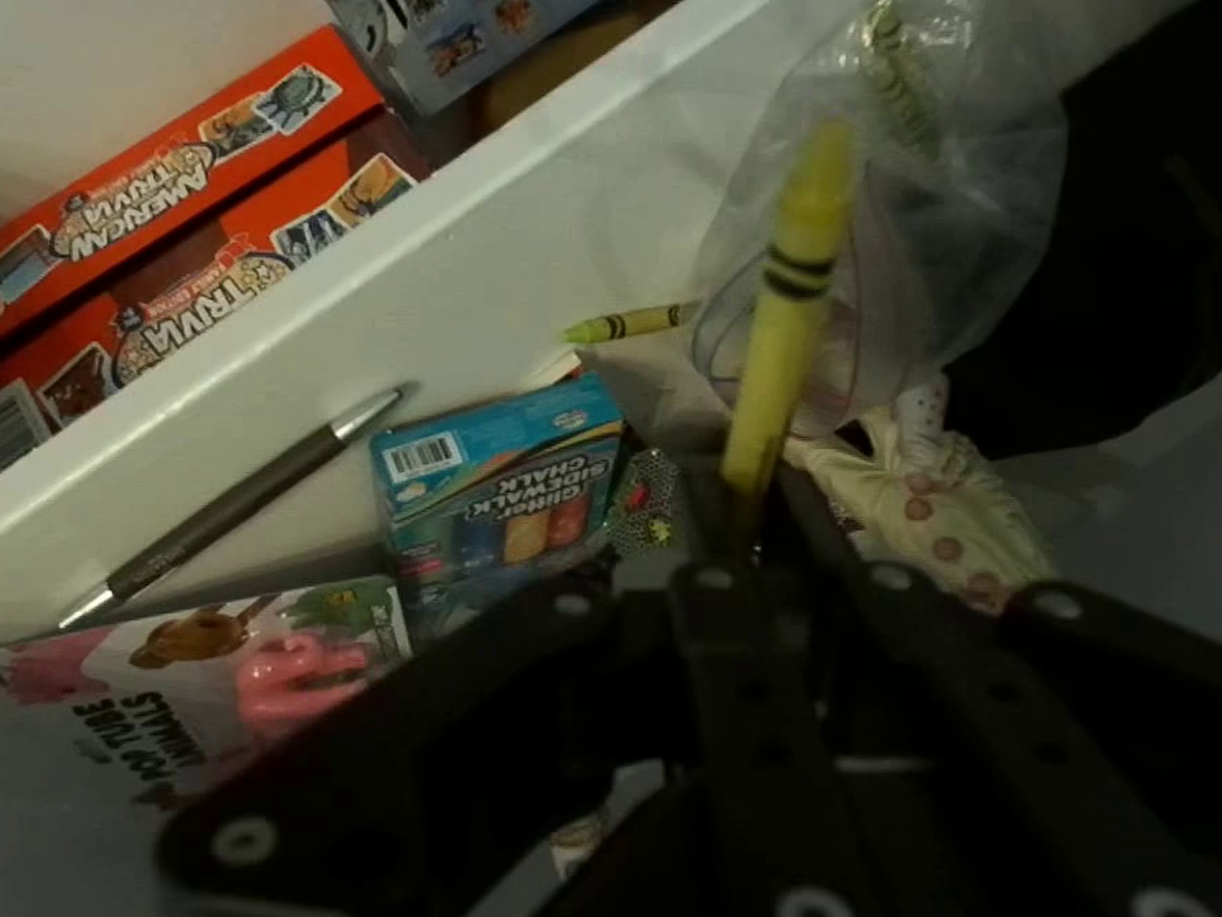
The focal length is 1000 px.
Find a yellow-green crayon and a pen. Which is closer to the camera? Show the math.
Yellow-green crayon: pixel (626, 325), depth ≈ 36.0 cm
Pen: pixel (236, 509), depth ≈ 32.7 cm
Depths: 32.7 < 36.0
Closer to the camera: pen
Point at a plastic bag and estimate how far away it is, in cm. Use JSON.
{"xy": [947, 195], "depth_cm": 32.7}
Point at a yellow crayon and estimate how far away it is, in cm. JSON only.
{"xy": [790, 292], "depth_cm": 13.2}
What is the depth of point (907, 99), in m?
0.323
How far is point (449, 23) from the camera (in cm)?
50.1
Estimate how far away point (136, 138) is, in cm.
53.4
